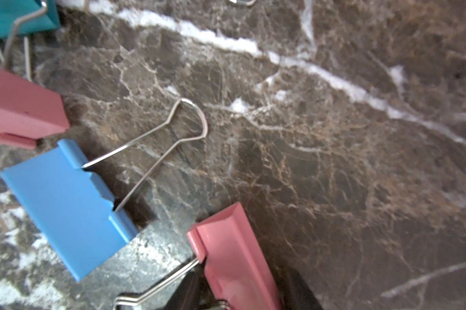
Input: Before grasping the blue binder clip at pixel (64,195), what lateral and vertical alignment move is needed, in inches? No need to be exact. Reply in plain English.
Output: 3 inches to the left and 2 inches up to line up with the blue binder clip at pixel (64,195).
Input: sideways and vertical correction to aim the gripper at the pink clip at pixel (222,238), in inches? No need to be exact. Answer in a sentence.
Output: Move 0 inches to the left and 1 inch up.
